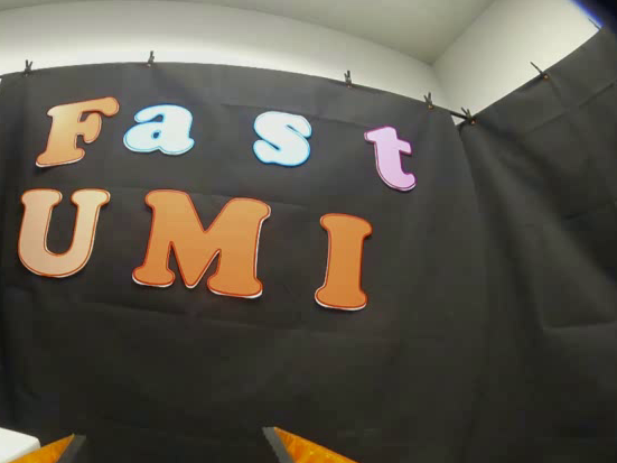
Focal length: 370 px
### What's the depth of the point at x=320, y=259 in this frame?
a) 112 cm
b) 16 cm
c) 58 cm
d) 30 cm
a

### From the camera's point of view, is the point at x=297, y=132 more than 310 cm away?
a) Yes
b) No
b

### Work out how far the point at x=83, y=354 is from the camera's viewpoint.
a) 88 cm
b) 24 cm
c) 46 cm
a

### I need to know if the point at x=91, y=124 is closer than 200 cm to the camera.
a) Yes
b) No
a

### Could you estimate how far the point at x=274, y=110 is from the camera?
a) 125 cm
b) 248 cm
a

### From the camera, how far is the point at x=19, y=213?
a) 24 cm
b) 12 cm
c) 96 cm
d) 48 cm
c

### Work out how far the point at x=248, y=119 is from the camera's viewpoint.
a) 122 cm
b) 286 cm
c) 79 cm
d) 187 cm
a

